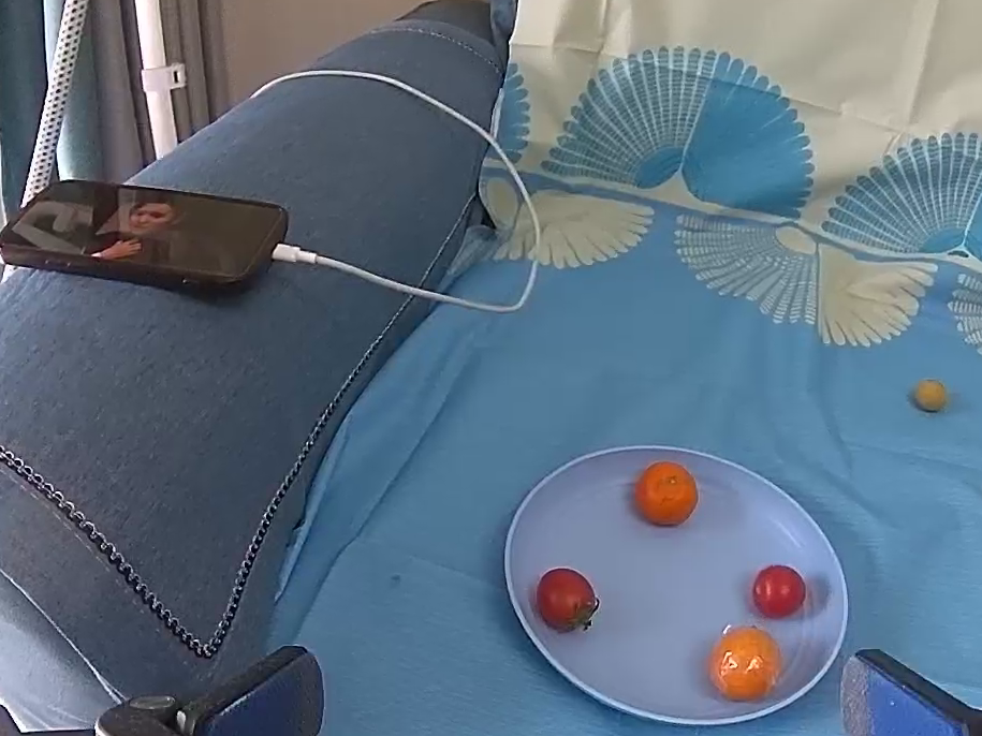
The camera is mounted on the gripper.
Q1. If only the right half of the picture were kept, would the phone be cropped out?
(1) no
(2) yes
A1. (2)

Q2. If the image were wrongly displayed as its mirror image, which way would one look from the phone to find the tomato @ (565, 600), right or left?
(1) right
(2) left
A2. (2)

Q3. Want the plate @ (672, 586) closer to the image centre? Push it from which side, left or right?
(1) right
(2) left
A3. (1)

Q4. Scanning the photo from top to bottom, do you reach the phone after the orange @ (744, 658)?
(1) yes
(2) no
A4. (2)

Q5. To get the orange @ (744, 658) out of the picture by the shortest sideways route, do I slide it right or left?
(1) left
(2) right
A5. (2)

